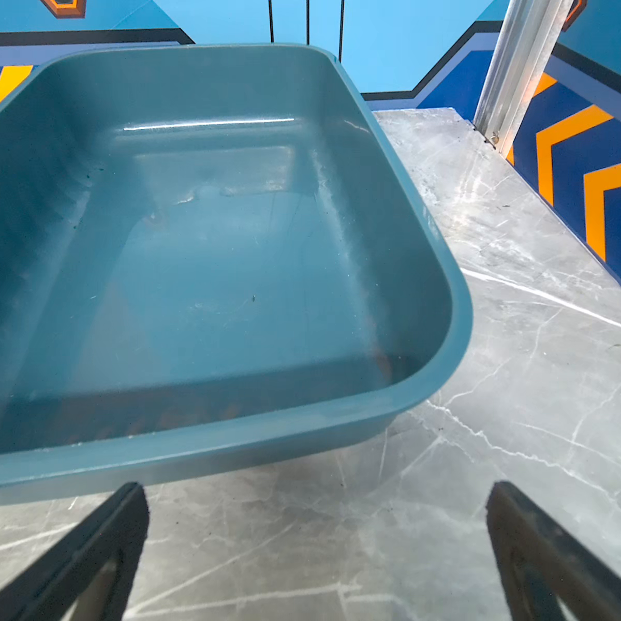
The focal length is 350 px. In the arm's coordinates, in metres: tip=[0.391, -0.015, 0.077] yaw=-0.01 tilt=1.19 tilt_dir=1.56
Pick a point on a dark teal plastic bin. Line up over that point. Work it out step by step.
Dark teal plastic bin: pixel (159, 290)
Going straight down, the gripper lands at: (310, 546)
Offset right in the picture ≈ -0.096 m
Offset up in the picture ≈ 0.130 m
Picture right, in the arm's axes = (cos(yaw), sin(yaw)) = (cos(-0.01), sin(-0.01)) = (1.000, -0.010)
Picture up, in the arm's axes = (-sin(yaw), cos(yaw)) = (0.010, 1.000)
Move = offset right * picture right + offset up * picture up = -0.096 * (1.000, -0.010) + 0.130 * (0.010, 1.000) = (-0.095, 0.131) m
New position = tip + move = (0.391, -0.015) + (-0.095, 0.131) = (0.296, 0.116) m
Distance to move = sqrt((-0.095)^2 + 0.131^2) = 0.162 m
Lined up before moving (within 0.02 m)? 0.162 >= 0.02, so no
